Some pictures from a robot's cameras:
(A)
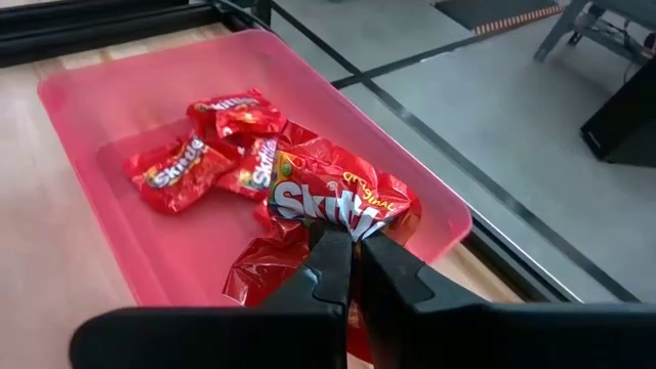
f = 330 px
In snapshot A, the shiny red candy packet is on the left.
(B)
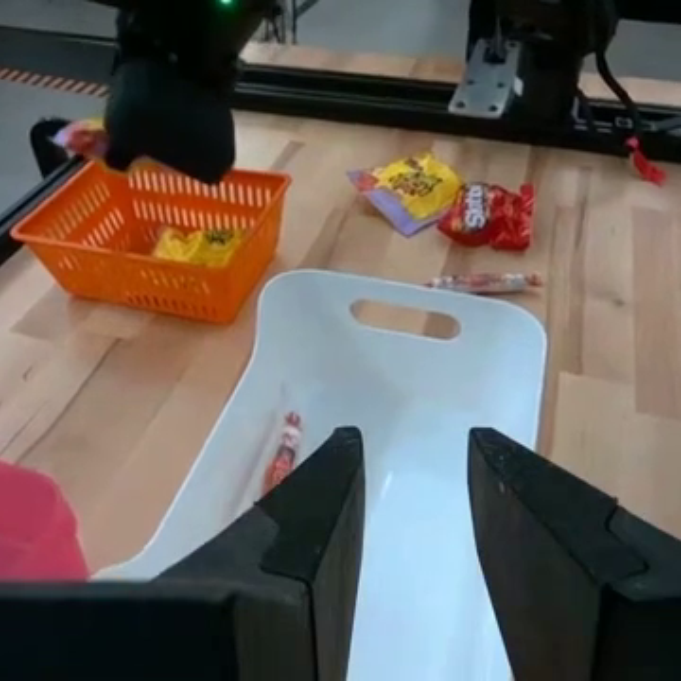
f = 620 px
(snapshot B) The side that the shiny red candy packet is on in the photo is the right.
